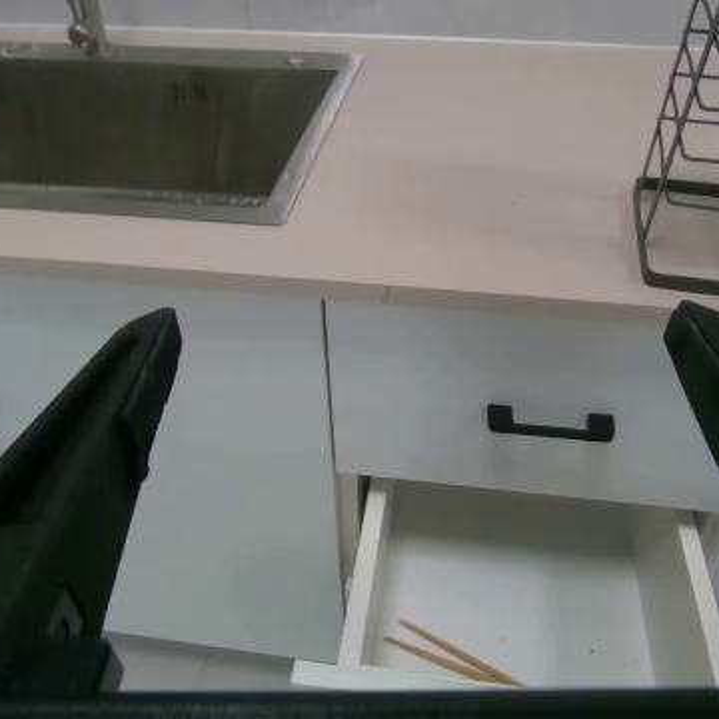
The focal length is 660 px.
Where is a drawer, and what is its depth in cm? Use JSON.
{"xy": [558, 582], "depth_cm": 71.5}
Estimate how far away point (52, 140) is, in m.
0.88
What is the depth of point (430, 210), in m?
0.52
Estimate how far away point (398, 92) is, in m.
0.73
